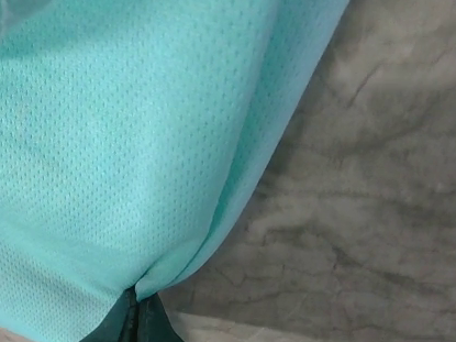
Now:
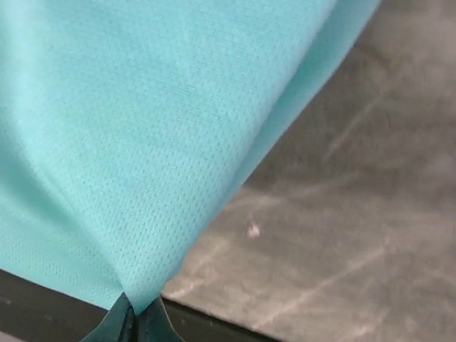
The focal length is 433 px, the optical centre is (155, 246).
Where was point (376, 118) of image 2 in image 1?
out of view
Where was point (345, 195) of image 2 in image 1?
out of view
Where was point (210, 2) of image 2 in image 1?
out of view
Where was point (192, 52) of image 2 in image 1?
out of view
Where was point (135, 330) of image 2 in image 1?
on the gripper
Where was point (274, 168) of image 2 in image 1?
out of view
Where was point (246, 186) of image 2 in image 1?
out of view
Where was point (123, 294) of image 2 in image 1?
on the gripper
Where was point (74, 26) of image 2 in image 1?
out of view
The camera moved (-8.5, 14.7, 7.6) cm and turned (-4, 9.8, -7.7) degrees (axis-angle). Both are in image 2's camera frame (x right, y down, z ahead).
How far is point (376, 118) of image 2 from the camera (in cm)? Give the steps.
Same point in image 1: out of view, so can't triangulate
Estimated depth: about 15.3 cm
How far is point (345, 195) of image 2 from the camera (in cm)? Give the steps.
Same point in image 1: out of view, so can't triangulate
Estimated depth: about 17.7 cm
